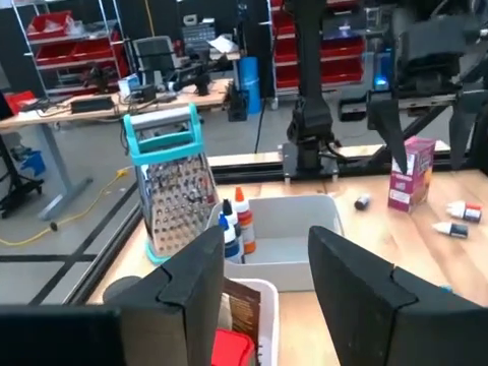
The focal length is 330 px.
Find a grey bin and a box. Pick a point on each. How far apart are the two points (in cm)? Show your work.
Grey bin: pixel (287, 215), depth: about 55.8 cm
Box: pixel (409, 184), depth: about 57.9 cm
Offset across the image: about 22.5 cm
Depth offset = 57.9 - 55.8 = 2.1 cm
Distance = sqrt(offset across the image^2 + depth offset^2) = sqrt(22.5^2 + 2.1^2) = 22.6 cm
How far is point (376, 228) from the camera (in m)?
0.57
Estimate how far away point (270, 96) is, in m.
4.43
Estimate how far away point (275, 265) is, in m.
0.44
